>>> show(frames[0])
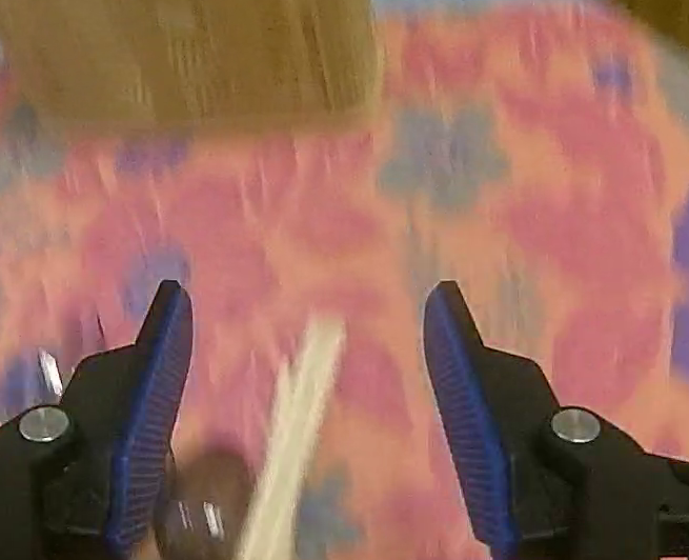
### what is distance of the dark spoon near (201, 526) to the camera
around 20.6 cm

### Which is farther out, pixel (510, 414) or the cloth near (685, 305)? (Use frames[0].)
the cloth near (685, 305)

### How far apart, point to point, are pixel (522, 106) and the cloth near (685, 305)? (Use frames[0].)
around 12.2 cm

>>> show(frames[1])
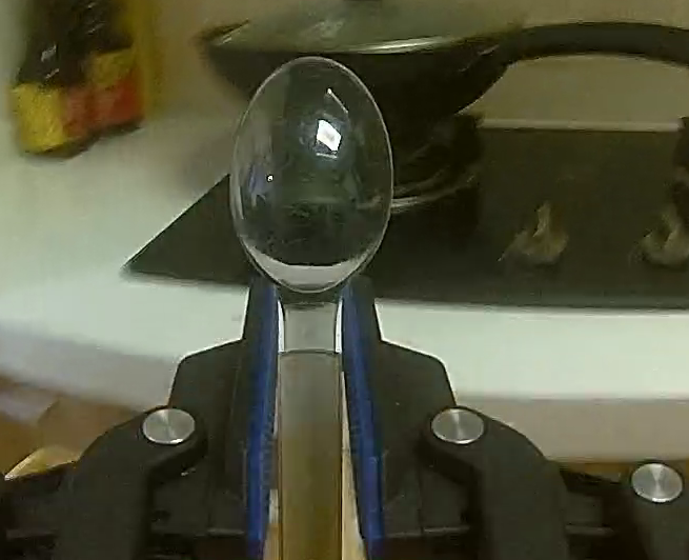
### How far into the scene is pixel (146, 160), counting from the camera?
around 75.4 cm

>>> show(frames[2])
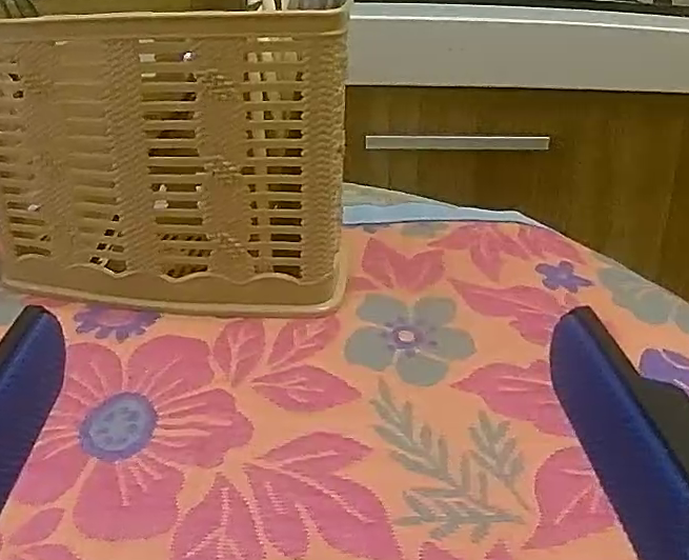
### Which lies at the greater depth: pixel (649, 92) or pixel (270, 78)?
pixel (649, 92)

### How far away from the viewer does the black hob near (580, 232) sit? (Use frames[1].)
around 50.6 cm

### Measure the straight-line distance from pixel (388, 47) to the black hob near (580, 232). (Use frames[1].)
around 21.6 cm

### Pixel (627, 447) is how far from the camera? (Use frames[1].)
around 35.4 cm

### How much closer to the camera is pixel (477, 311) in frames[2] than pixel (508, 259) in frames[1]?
16.0 cm

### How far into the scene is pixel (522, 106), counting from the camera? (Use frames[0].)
around 28.8 cm

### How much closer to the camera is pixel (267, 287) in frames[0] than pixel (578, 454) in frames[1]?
10.4 cm

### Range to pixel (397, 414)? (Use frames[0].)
around 22.5 cm

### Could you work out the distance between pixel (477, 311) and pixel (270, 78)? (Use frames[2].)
around 15.1 cm

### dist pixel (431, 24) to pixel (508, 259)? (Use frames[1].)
around 19.9 cm

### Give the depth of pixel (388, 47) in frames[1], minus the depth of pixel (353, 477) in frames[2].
22.9 cm

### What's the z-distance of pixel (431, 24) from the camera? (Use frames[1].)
around 49.2 cm

